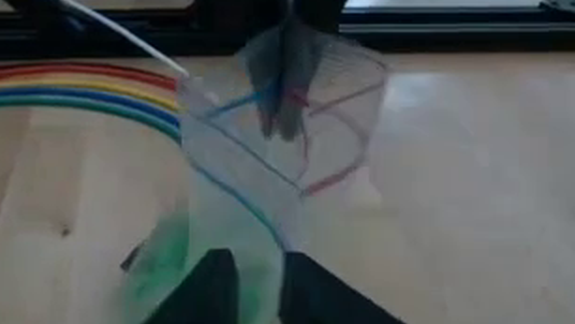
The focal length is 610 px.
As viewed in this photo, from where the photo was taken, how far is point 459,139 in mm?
430

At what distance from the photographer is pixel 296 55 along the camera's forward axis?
180 mm

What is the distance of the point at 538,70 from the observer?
0.549m

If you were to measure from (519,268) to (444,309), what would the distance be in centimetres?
5.5

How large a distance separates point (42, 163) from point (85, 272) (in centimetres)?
10.7

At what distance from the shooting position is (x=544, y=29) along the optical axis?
601 mm

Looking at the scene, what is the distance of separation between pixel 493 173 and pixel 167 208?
20.3cm

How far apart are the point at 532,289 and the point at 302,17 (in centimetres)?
19.6

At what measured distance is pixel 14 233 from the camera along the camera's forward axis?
0.975ft

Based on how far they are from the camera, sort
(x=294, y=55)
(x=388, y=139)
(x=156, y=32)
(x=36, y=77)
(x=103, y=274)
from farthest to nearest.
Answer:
(x=156, y=32) → (x=36, y=77) → (x=388, y=139) → (x=103, y=274) → (x=294, y=55)

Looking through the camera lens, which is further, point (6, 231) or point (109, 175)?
point (109, 175)

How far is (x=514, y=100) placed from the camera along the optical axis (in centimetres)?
49.2

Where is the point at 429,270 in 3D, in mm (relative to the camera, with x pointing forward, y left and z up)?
(309, -67, -53)

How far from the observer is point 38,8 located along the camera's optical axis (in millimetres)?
483

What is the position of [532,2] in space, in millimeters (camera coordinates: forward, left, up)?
(686, -252, 166)

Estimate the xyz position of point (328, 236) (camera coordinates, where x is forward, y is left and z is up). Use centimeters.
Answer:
(32.3, -2.0, -3.9)

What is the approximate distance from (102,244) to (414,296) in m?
0.152

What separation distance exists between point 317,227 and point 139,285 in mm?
102

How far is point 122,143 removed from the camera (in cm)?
38.4

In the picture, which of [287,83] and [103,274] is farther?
[103,274]

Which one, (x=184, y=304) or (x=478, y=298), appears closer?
(x=184, y=304)

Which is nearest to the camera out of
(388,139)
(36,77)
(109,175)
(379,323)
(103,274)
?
(379,323)

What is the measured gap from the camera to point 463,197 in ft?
1.206
